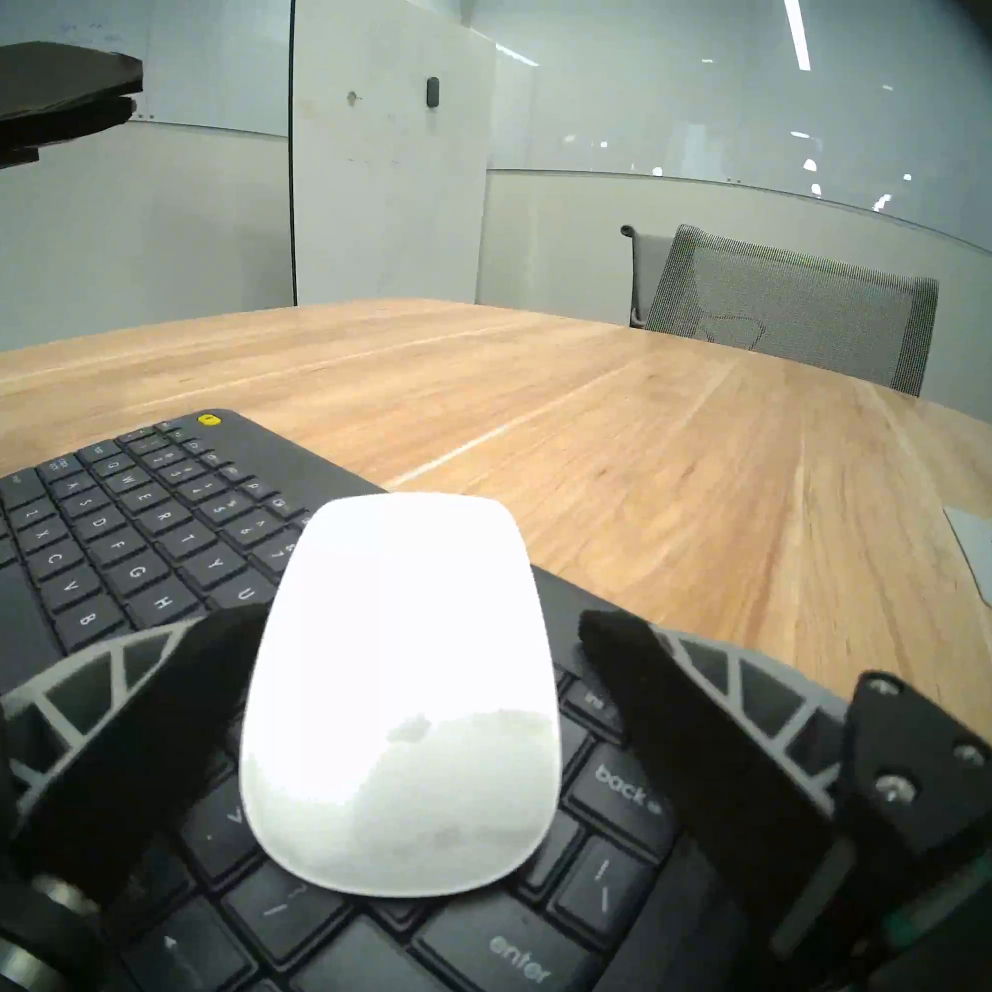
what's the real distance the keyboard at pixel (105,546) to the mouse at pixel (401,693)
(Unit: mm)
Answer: 117 mm
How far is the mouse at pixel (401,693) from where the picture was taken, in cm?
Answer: 8.4 cm
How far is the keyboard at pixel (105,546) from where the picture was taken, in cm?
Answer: 14.5 cm
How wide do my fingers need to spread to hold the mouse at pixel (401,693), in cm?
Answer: 5.6 cm
